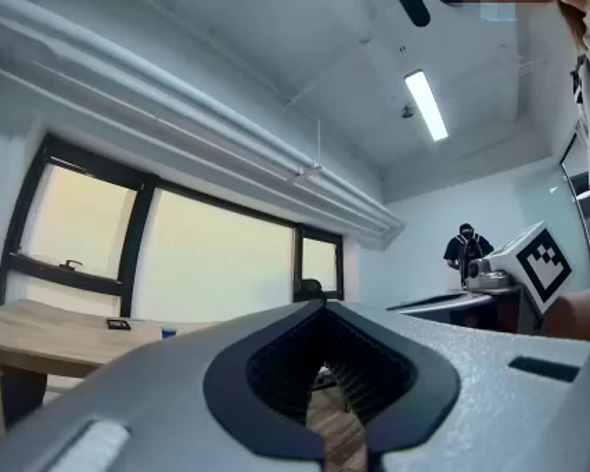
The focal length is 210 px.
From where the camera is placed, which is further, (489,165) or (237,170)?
(489,165)

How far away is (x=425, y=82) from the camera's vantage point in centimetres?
142.5

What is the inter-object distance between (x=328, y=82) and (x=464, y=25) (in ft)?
5.742

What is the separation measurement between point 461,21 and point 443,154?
2.292 m

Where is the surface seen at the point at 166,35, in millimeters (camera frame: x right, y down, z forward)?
(-1256, -1716, 1241)

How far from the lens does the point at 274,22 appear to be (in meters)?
1.453

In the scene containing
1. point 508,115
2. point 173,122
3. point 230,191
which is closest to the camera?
point 173,122

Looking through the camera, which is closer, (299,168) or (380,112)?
(299,168)

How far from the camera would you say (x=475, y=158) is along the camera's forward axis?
2522 millimetres

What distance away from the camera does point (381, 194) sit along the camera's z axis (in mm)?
3729

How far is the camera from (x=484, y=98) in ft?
6.070

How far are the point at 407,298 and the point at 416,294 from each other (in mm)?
158

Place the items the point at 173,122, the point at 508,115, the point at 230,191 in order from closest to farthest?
the point at 173,122
the point at 230,191
the point at 508,115

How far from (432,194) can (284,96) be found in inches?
112.42

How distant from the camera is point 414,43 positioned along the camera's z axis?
1.439 meters

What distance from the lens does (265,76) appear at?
201.0cm

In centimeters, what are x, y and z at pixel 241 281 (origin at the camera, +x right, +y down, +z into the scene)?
(-52.9, 45.7, 209.8)

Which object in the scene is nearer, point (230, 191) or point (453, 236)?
point (230, 191)

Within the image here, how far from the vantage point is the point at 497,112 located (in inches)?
78.18

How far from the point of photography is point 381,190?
148.44 inches

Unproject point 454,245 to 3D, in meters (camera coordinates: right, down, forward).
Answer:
(1.791, 0.174, 1.978)

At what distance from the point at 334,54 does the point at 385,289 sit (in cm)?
357.5

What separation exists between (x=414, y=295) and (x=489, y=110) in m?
3.232
